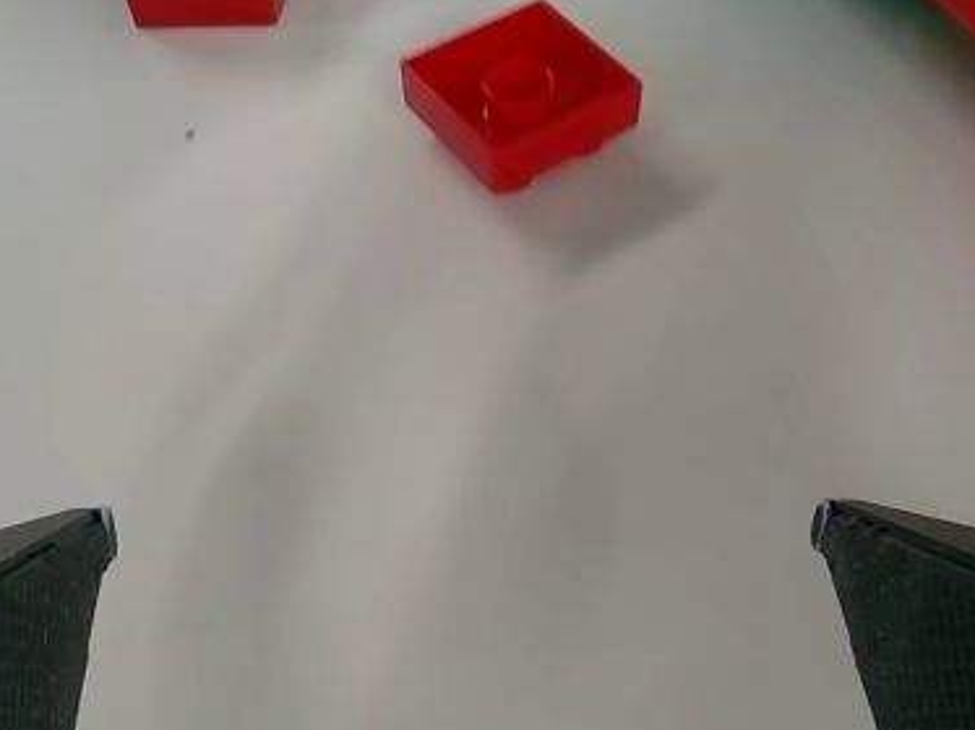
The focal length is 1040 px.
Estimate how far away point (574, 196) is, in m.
0.185
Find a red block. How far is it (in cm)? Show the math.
Pixel: (520, 92)
Edge pixels: (439, 136), (607, 52)
Apparent span = sqrt((607 - 439)**2 + (136 - 52)**2) = 188 px
True span ~ 3.3 cm
Depth = focal length * true span / apparent span = 1040 * 3.3 / 188 = 18.3 cm
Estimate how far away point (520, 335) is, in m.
0.170
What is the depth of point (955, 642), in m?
0.079
